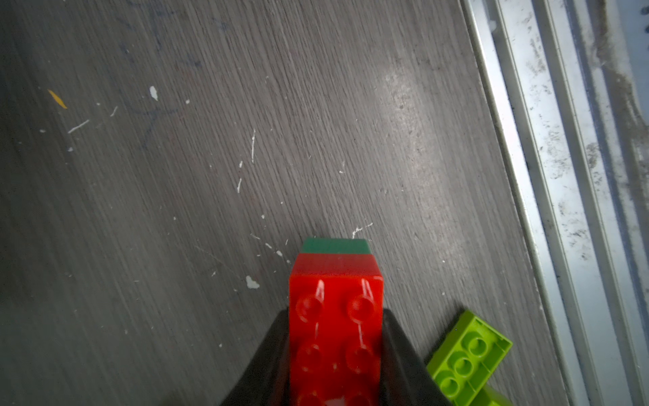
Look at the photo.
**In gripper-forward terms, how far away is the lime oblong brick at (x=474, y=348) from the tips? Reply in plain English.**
Roughly 33 mm.

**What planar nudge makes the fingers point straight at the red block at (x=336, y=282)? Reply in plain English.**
Jog 2 mm to the right and 33 mm up.

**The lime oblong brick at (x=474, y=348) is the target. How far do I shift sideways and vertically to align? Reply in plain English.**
Adjust 100 mm to the right and 72 mm down.

